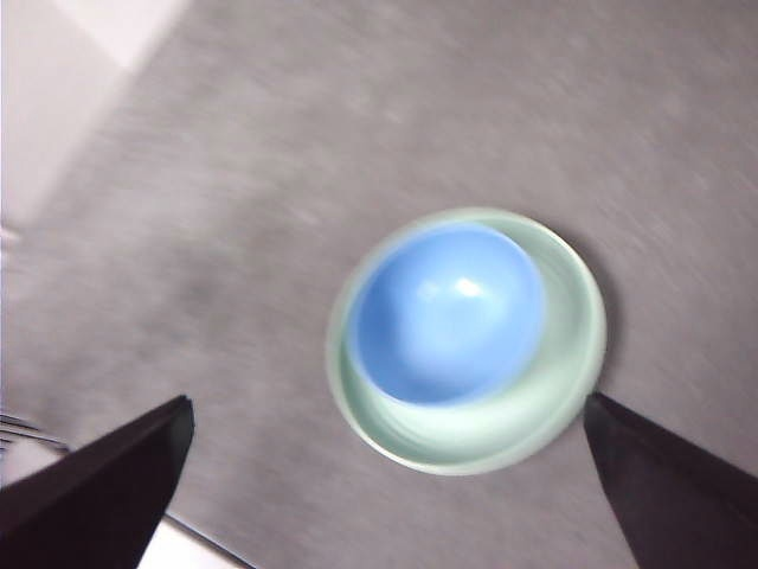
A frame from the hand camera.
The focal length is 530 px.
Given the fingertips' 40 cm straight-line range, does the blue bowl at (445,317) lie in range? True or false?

True

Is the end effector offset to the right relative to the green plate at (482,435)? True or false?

False

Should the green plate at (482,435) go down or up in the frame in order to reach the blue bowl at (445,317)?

up

